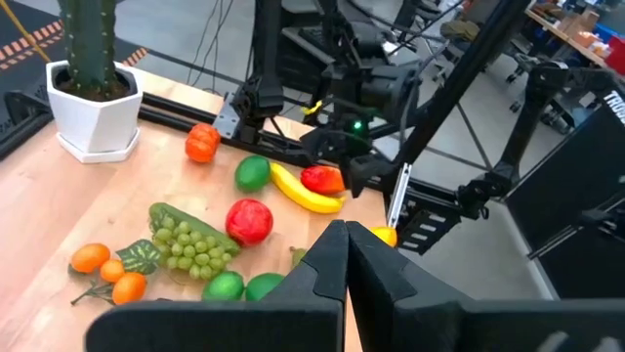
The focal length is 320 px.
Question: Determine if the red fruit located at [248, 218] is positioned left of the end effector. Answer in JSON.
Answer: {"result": true}

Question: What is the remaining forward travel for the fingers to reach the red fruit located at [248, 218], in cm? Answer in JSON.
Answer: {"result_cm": 37.4}

